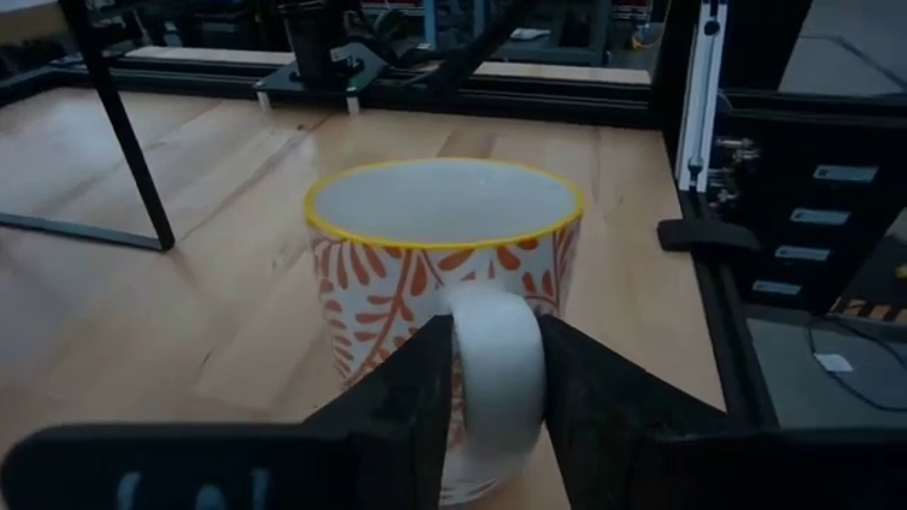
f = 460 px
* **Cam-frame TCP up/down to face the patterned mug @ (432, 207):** Up.
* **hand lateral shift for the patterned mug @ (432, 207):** 2 centimeters to the left.
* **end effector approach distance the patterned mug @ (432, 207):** 8 centimeters.
